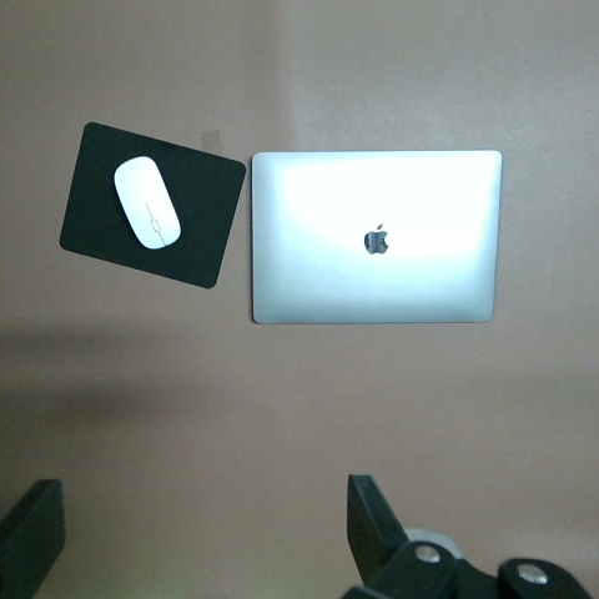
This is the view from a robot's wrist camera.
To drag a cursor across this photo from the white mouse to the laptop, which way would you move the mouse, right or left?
Right
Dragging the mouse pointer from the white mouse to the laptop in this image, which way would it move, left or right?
Right
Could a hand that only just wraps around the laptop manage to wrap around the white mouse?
Yes
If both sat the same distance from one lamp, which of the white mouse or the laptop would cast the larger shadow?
The laptop
